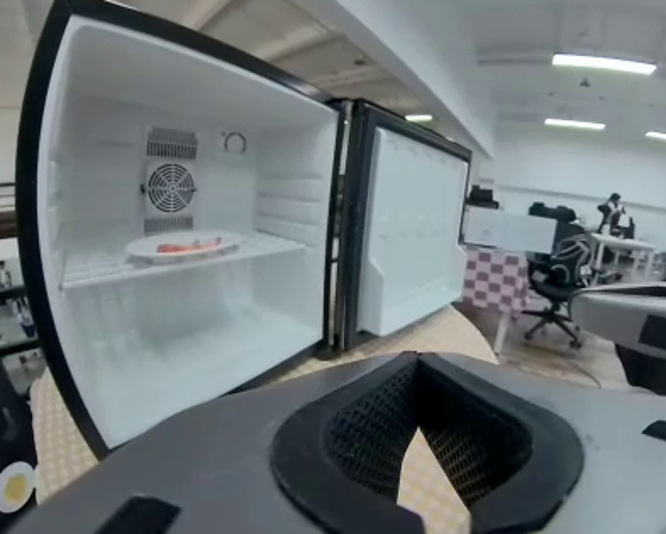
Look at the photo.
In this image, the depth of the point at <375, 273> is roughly 44.8 cm.
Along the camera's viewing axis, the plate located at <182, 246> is 34.7 cm out.
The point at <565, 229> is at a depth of 158.6 cm.
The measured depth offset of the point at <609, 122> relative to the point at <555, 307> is 89.9 cm.
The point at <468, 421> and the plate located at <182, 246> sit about 37.6 cm from each other.
